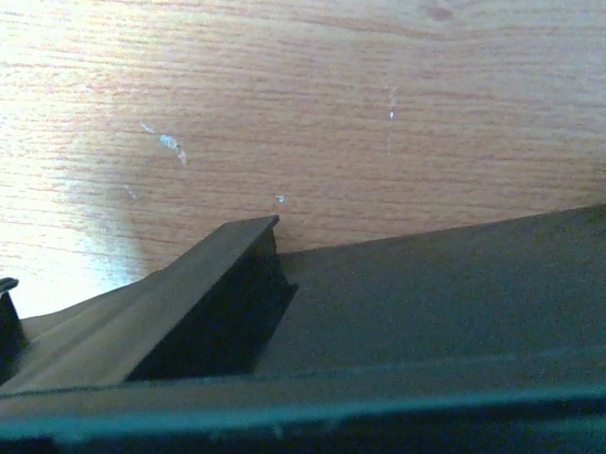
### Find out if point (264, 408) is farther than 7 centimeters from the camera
no

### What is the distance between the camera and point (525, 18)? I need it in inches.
About 3.5 inches.

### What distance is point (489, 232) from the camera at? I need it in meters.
Its depth is about 0.093 meters.

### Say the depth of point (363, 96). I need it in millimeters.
It's about 99 millimeters away.

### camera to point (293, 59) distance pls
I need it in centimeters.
Maybe 9.9 centimeters.

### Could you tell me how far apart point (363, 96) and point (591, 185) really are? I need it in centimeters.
roughly 5.5 centimeters

